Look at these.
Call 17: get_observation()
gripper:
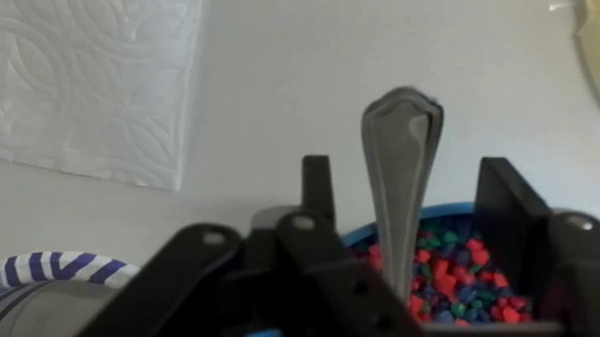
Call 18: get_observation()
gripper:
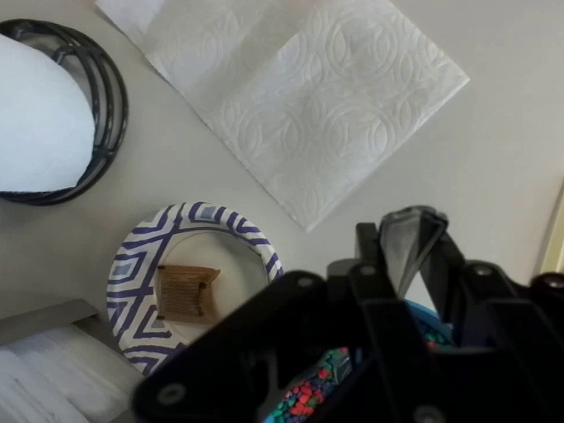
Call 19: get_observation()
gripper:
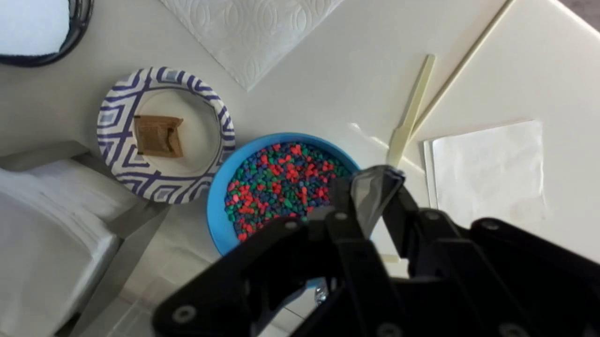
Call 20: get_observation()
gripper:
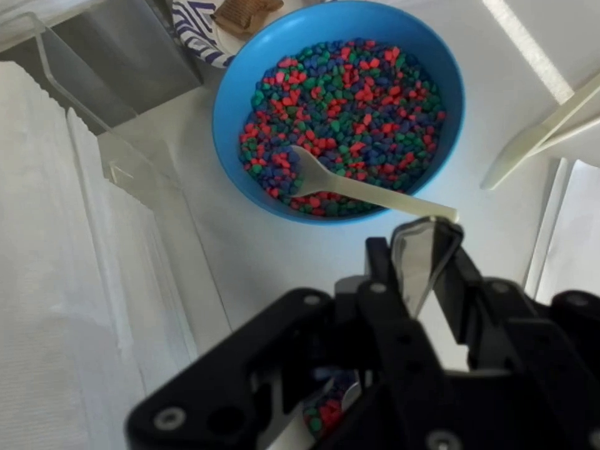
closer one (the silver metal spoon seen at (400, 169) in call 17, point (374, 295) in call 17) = point (374, 295) in call 17
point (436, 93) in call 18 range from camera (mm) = 331
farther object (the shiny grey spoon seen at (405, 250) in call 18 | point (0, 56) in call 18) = point (0, 56) in call 18
